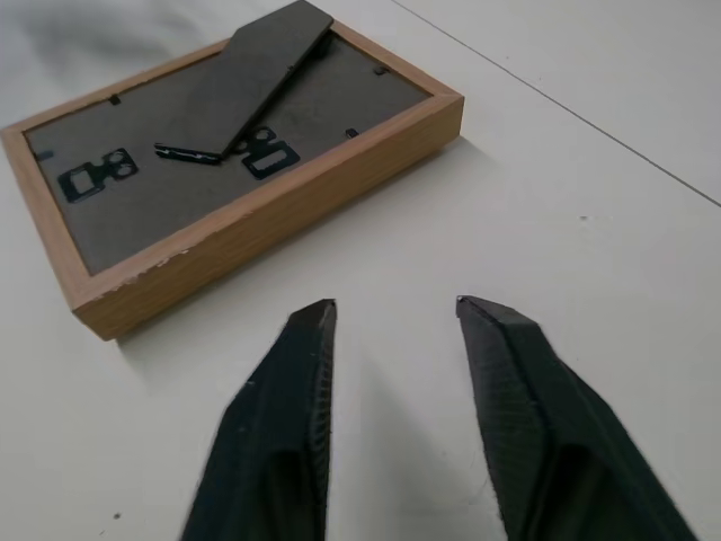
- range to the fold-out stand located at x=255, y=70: 20.5 cm
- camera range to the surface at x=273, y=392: 6.6 cm
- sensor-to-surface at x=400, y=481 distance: 11.9 cm
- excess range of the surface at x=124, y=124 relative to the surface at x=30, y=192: 2.6 cm
